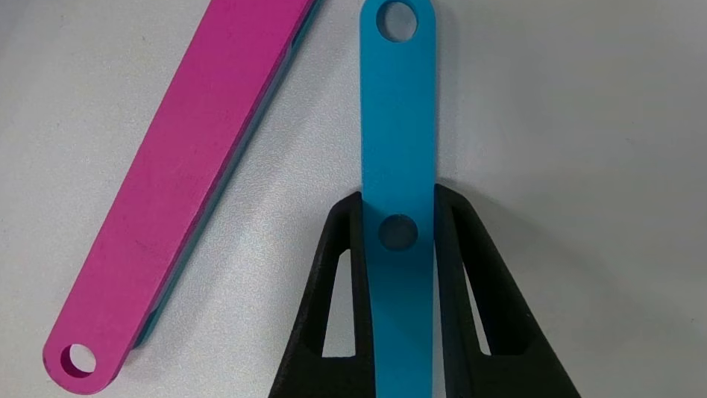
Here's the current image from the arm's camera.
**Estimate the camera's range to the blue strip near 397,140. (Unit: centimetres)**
About 11.9 cm.

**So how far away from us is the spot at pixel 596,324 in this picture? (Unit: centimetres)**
About 12.7 cm.

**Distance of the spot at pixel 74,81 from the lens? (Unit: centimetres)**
About 12.7 cm.

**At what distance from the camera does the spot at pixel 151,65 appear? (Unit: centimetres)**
About 12.6 cm.

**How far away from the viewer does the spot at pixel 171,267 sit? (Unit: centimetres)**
About 12.3 cm.

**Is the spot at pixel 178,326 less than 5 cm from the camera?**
No.

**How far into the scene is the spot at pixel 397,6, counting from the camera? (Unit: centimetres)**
About 12.1 cm.

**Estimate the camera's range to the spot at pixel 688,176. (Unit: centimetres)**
About 12.2 cm.

